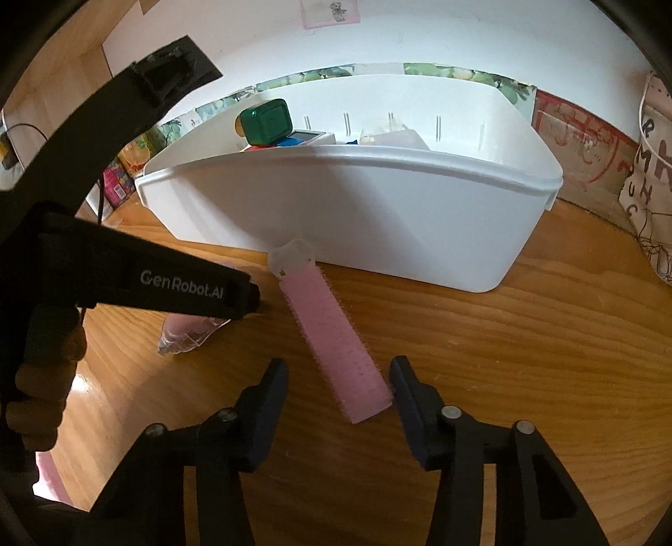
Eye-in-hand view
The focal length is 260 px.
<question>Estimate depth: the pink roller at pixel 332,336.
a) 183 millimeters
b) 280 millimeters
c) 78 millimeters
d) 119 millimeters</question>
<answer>d</answer>
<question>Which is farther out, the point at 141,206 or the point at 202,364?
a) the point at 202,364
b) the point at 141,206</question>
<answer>b</answer>
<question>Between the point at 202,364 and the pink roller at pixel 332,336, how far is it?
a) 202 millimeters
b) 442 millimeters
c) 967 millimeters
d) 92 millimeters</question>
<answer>d</answer>
